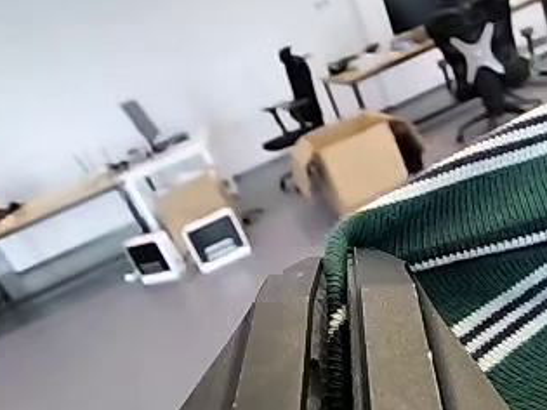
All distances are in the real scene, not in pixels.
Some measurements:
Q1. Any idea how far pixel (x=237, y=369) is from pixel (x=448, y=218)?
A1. As the crow flies, pixel (x=237, y=369) to pixel (x=448, y=218) is 2.1 in.

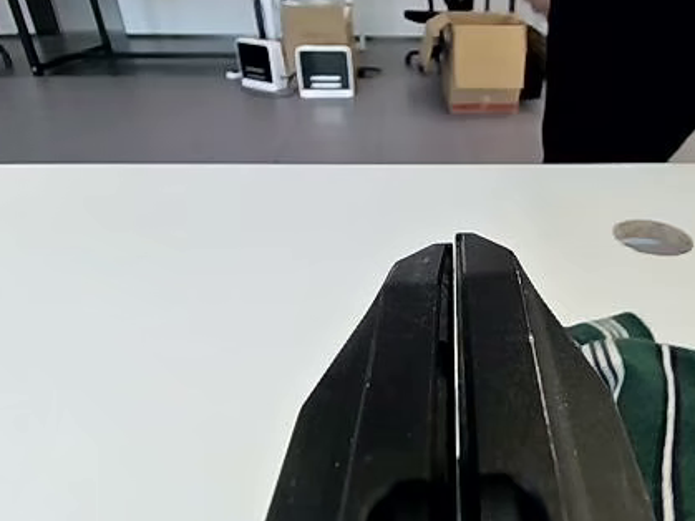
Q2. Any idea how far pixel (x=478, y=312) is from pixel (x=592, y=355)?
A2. As the crow flies, pixel (x=478, y=312) to pixel (x=592, y=355) is 6.6 in.

